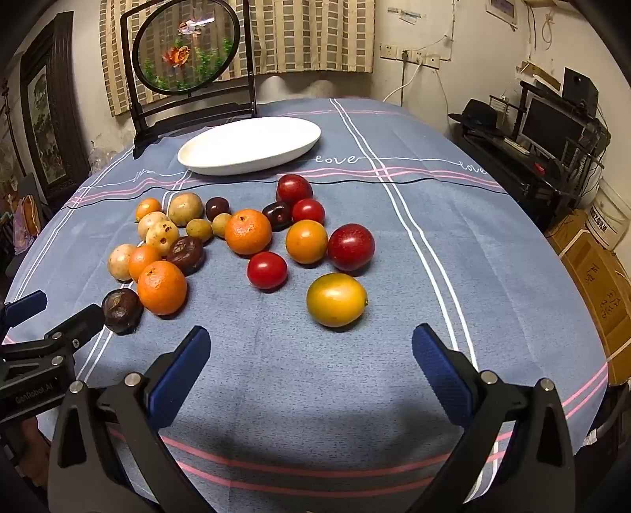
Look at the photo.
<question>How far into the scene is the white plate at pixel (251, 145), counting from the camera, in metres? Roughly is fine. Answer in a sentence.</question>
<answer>Seen from the camera, the white plate at pixel (251, 145) lies at a depth of 0.41 metres.</answer>
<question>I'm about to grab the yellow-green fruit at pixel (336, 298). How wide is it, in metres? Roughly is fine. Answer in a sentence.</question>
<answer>The estimated width of the yellow-green fruit at pixel (336, 298) is 0.04 metres.</answer>
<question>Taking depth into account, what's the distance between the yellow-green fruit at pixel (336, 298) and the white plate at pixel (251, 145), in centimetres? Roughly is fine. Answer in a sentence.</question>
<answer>As the crow flies, the yellow-green fruit at pixel (336, 298) to the white plate at pixel (251, 145) is 38 centimetres.</answer>
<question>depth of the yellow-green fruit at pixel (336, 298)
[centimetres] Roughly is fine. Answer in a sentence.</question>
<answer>The yellow-green fruit at pixel (336, 298) has a depth from the camera of 15 centimetres.</answer>
